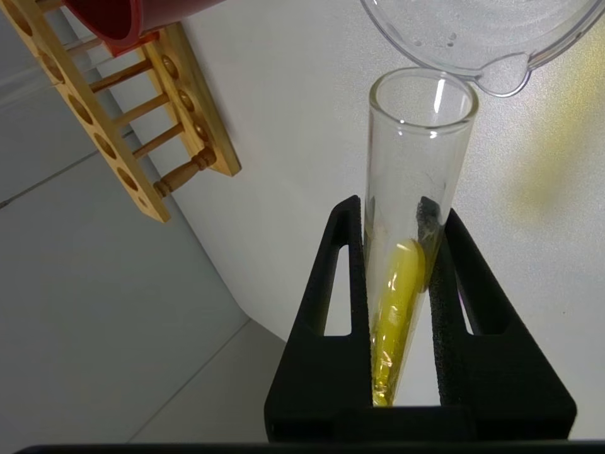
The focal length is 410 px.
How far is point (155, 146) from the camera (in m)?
0.354
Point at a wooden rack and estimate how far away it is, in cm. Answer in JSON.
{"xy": [168, 64], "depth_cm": 31.5}
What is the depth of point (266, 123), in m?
0.306
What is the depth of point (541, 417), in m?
0.065
